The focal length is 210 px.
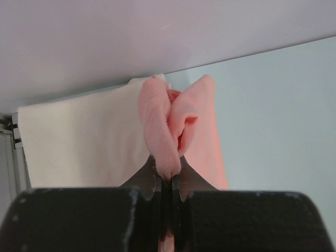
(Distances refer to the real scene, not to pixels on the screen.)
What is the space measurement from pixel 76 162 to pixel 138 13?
0.241 m

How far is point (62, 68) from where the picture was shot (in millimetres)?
294

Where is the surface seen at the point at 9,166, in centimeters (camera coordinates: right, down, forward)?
(-28.9, 7.4, 37.7)

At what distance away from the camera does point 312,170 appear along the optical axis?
36.9 centimetres

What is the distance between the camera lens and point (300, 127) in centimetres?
38.6

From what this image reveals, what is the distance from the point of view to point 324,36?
1.391 ft

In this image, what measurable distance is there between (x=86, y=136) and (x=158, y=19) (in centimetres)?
21.4

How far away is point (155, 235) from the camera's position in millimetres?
63

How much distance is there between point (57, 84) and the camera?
0.334m

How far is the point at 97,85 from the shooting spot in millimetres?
374

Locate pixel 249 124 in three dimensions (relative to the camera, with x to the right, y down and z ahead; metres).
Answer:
(0.152, -0.003, 0.385)

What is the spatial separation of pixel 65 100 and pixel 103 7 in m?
0.199

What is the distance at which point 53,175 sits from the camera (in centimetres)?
32.9

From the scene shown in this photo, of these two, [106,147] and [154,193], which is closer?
[154,193]

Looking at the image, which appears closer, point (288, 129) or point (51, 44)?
point (51, 44)

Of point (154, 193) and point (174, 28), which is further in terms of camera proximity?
point (174, 28)

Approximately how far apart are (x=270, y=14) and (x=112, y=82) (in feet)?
0.900

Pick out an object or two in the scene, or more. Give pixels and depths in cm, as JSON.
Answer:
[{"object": "salmon-pink t-shirt", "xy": [169, 120], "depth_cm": 12.6}, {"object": "cream-white t-shirt", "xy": [83, 142], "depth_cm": 34.2}]
